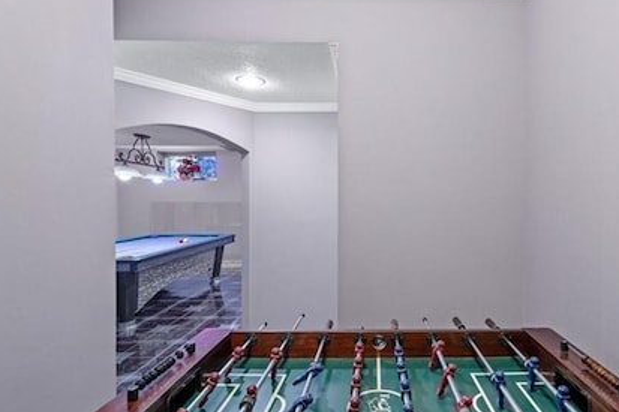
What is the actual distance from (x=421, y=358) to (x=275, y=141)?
9.96 ft

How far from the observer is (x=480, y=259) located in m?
2.24

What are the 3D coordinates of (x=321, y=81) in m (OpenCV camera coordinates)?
(0.12, -1.05, 3.26)

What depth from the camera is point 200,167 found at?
9646 millimetres

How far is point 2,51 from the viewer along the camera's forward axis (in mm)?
1393

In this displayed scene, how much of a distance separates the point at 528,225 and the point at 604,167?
81cm

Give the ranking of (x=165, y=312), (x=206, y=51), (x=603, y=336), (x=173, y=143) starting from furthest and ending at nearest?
(x=173, y=143) > (x=165, y=312) > (x=206, y=51) > (x=603, y=336)

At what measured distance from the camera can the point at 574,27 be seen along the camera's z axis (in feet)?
5.08

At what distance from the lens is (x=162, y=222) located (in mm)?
9622

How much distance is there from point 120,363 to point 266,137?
2.48m

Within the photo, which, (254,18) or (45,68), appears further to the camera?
(254,18)

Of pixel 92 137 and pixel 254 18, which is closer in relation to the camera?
pixel 92 137

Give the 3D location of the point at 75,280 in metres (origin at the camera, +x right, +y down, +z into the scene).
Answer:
(-0.88, 0.28, 1.72)

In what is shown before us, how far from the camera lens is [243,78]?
3.36 metres

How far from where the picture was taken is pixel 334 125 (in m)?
4.02

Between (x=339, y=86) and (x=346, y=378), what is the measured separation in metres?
1.59

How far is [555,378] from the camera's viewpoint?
1229 millimetres

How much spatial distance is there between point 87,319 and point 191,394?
0.68 meters

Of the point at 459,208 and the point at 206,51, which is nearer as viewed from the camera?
the point at 459,208

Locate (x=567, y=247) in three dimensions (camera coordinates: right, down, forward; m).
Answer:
(1.20, 0.20, 1.67)

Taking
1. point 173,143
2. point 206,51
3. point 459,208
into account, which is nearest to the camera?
point 459,208

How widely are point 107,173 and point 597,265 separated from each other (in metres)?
2.11

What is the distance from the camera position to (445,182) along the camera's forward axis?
7.37 ft
